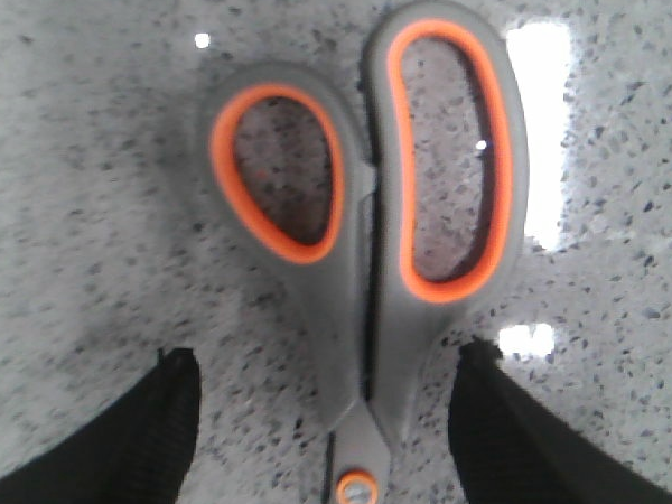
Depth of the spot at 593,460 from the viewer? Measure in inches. about 3.1 inches
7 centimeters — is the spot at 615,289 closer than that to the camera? no
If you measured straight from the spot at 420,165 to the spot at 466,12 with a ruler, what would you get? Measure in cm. about 3.6 centimeters
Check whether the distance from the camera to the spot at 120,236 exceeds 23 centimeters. no
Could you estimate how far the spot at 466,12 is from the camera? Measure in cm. about 12.6 centimeters
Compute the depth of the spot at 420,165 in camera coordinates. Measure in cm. about 14.0 centimeters
